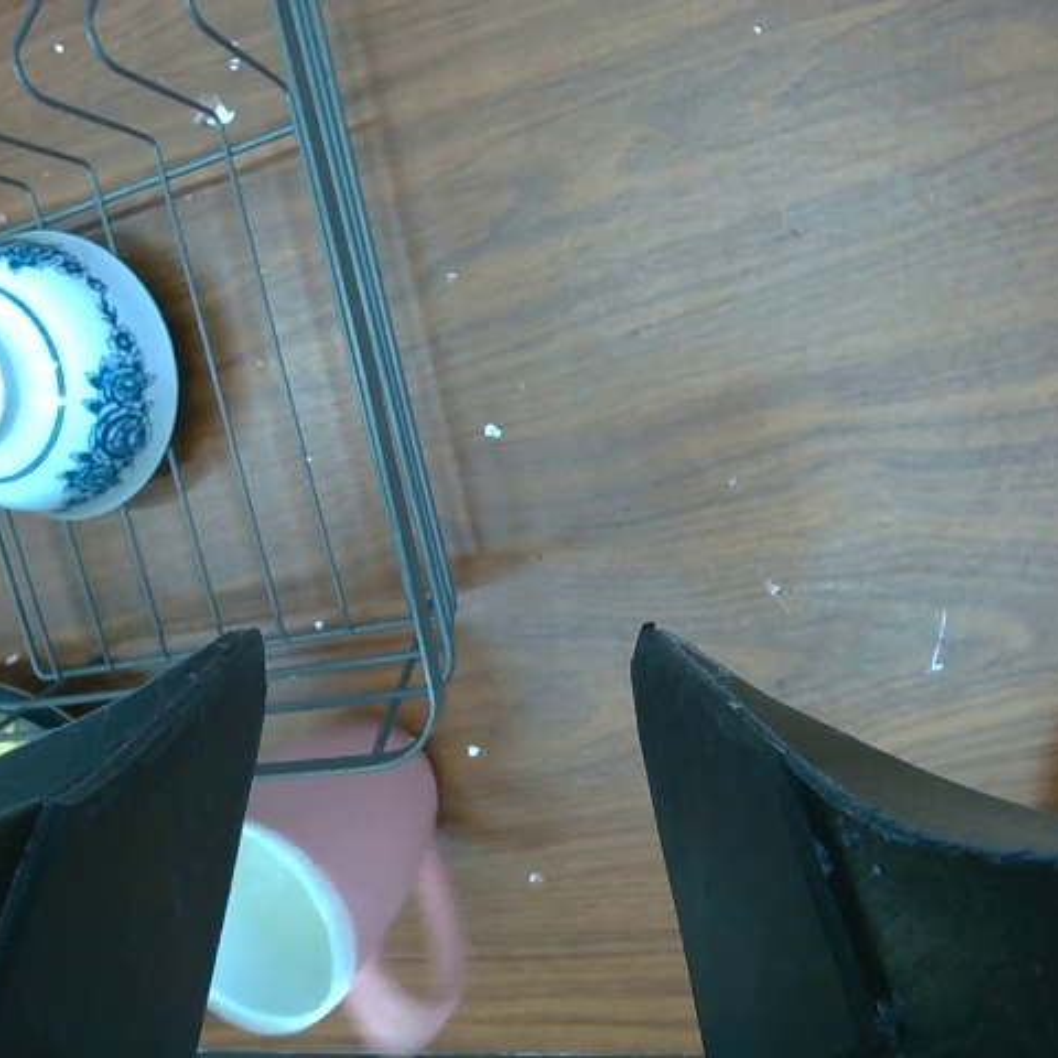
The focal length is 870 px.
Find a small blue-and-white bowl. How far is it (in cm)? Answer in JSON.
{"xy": [38, 369], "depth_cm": 31.1}
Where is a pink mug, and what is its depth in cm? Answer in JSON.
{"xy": [322, 909], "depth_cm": 29.1}
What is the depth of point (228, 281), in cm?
36.2
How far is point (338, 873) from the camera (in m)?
0.294
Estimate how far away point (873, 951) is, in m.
0.069
